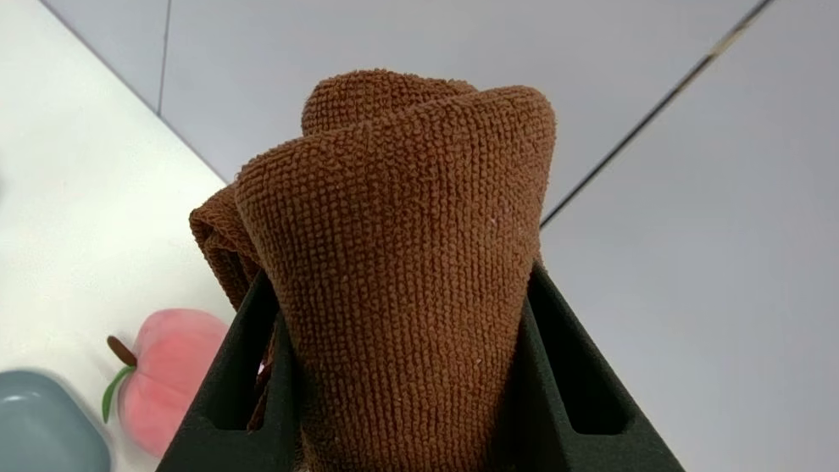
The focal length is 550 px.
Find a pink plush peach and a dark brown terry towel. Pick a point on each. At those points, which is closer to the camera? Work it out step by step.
Pink plush peach: at (182, 333), depth ~ 42.9 cm
Dark brown terry towel: at (381, 212), depth ~ 7.6 cm
Depths: 7.6 < 42.9
Answer: dark brown terry towel
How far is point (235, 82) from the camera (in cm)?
52.5
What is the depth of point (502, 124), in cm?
7.8
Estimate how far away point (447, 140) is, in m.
0.075
